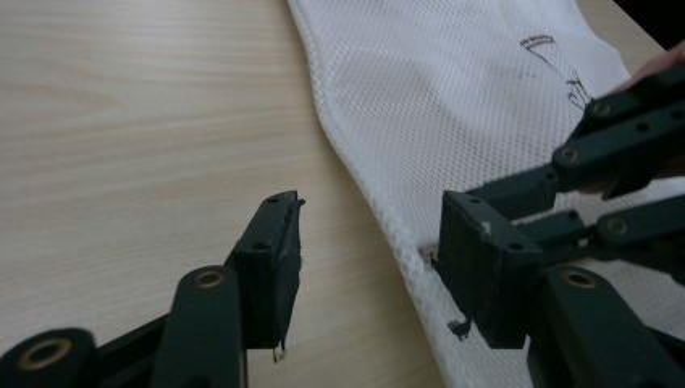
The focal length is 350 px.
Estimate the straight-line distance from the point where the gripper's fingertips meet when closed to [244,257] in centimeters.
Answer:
5.1

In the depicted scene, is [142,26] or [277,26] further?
[277,26]

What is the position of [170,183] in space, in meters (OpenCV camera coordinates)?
(-0.077, -0.005, 0.155)

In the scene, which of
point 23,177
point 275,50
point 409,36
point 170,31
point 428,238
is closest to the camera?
point 23,177

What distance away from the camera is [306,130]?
0.655 ft

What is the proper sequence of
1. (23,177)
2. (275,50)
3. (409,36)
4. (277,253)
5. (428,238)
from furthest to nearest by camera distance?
1. (409,36)
2. (275,50)
3. (428,238)
4. (23,177)
5. (277,253)

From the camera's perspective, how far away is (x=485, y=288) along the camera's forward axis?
0.075 m

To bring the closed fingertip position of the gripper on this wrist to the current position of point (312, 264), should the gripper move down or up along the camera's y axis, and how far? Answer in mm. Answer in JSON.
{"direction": "down", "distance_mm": 24}

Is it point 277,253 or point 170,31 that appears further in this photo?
point 170,31

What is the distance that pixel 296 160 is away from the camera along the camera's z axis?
186mm

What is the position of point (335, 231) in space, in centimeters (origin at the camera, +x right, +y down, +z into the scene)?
(-0.4, 1.8, 17.2)

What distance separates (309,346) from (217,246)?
5.6 cm

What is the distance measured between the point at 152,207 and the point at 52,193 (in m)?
0.036

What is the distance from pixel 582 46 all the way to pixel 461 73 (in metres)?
0.152

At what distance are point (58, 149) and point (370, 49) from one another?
0.181m

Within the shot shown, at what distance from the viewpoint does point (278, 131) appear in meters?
0.192

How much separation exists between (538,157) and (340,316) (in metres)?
0.166

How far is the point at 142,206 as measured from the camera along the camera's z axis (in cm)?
14.6

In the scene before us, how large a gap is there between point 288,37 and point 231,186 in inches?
4.93

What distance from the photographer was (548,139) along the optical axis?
22.9 cm

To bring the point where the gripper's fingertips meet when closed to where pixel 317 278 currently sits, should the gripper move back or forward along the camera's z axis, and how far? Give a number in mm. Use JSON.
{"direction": "forward", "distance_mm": 43}

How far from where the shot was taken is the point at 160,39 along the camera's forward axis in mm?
196

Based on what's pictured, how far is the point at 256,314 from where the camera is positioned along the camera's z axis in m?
0.075

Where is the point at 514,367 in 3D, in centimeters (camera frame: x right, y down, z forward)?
(7.7, 7.7, 15.5)

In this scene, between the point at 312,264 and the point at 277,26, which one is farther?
the point at 277,26

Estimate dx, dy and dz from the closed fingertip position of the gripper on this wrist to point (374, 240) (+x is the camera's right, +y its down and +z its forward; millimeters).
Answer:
(6, 16, 64)

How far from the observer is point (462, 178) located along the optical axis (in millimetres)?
210
